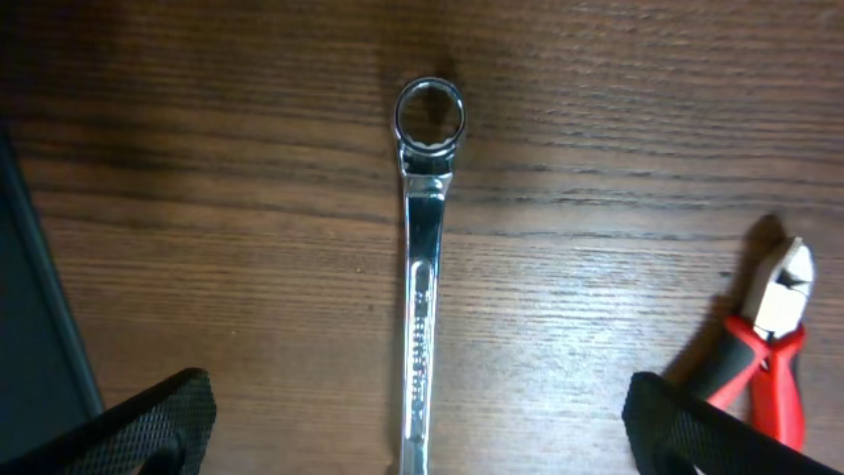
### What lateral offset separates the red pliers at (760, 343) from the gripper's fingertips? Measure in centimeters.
10.6 cm right, more or less.

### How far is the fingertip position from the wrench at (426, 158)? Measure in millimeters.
Something like 58 mm.

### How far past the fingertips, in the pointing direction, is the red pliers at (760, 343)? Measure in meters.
About 0.035 m along the axis.

